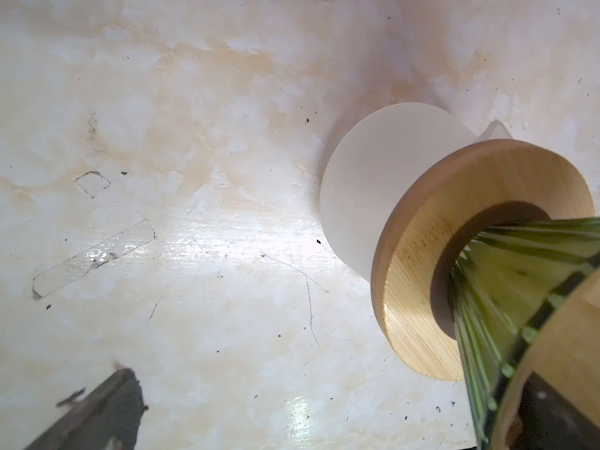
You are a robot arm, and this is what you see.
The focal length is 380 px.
The surface at 464,403 — depth (m)? Answer in a sentence.
By my estimate, the surface at 464,403 is 0.346 m from the camera.
Need depth of the surface at 360,49 from the camera. Answer in m. Answer in a sentence.
The scene depth at the surface at 360,49 is 0.198 m.
Find the real distance, not the image one, between the surface at 239,331 and the surface at 380,398. Answer in m. Answer in a sentence.
The surface at 380,398 lies at a distance from the surface at 239,331 of about 0.136 m.
Compare the depth of the surface at 239,331 and the surface at 380,398; which is closer to the camera? Answer in a sentence.
Comparing how far the surface at 239,331 and the surface at 380,398 are from the camera, the nearer is the surface at 239,331.
Give the depth of the surface at 246,53 relative to the camera. Answer in m. Answer in a sentence.
The range from the camera to the surface at 246,53 is 0.186 m.
